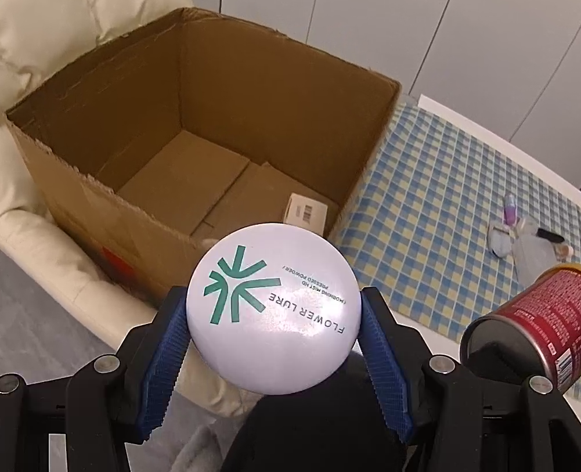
Is point (x=426, y=424) farther from the camera than point (x=15, y=202)? Answer in JSON. Answer: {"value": false}
For this image, determine the depth of point (x=228, y=342). Give it in m. Answer in JSON. Answer: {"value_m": 0.104}
Does point (x=334, y=293) fall at a range of less than 0.3 m from the camera? Answer in JSON. Answer: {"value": true}
Which one is farther, camera-wise: point (x=82, y=144) or point (x=193, y=329)? Answer in JSON. Answer: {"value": "point (x=82, y=144)"}
Determine whether point (x=23, y=166) is located at a distance greater than 0.5 m from the camera. Answer in JSON. Answer: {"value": false}
